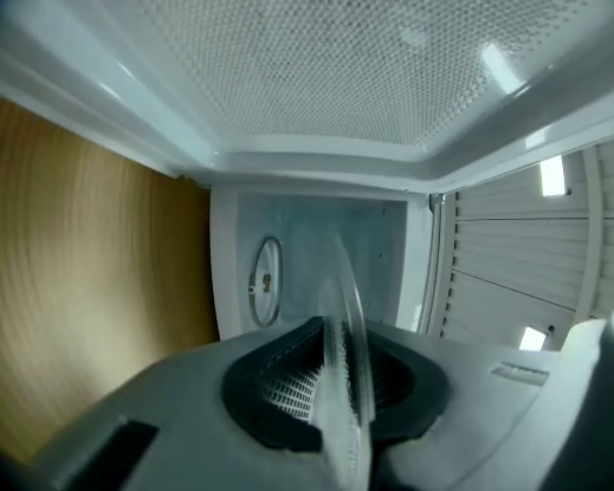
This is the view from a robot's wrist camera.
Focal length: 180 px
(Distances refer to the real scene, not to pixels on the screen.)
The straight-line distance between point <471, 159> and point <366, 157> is 67 mm.
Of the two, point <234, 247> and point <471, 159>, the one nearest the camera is point <471, 159>.
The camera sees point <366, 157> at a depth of 111 mm.
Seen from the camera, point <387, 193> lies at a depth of 154 mm.
